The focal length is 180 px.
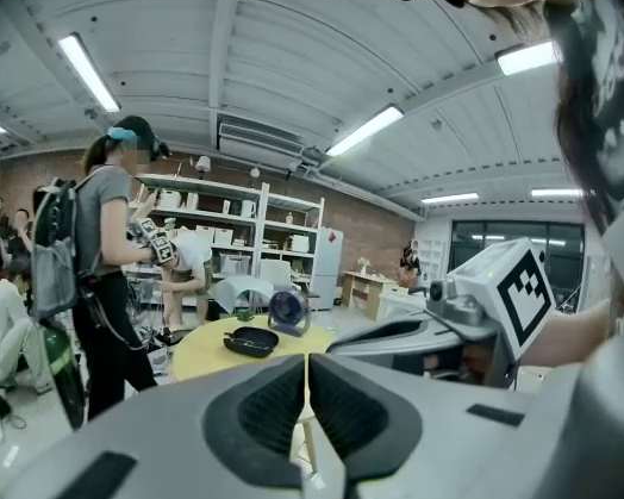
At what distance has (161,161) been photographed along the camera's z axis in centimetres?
231.0

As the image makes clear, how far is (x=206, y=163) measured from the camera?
2.145 metres

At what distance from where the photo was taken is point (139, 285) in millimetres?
1769

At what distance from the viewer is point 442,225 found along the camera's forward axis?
4269 millimetres

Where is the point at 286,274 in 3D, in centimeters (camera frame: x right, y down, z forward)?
(-36.8, 35.8, 253.0)

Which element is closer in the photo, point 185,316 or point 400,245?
point 185,316

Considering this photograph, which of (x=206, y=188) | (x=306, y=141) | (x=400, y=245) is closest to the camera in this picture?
(x=206, y=188)

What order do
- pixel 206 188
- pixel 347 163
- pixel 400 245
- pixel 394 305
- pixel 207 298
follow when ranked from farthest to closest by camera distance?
pixel 400 245 → pixel 347 163 → pixel 206 188 → pixel 207 298 → pixel 394 305

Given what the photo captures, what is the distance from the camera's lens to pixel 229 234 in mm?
2358

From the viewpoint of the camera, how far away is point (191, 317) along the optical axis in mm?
2016

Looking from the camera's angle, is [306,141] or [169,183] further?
[306,141]

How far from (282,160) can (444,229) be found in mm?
4315

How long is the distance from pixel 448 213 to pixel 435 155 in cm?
246.0

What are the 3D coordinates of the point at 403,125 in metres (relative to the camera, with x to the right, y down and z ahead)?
(1.185, -1.634, 1.992)

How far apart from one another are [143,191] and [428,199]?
496.1cm

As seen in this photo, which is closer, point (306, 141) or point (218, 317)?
point (218, 317)

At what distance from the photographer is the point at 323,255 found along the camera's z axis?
306.7 cm

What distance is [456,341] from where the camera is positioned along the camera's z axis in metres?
0.098

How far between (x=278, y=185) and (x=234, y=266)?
175.3 centimetres

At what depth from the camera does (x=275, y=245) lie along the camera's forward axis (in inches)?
109.00

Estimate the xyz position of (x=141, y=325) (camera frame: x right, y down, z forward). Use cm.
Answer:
(-197.9, 83.9, 145.5)

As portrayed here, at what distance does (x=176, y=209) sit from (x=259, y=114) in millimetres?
1678

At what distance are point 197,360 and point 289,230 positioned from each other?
9.173 feet
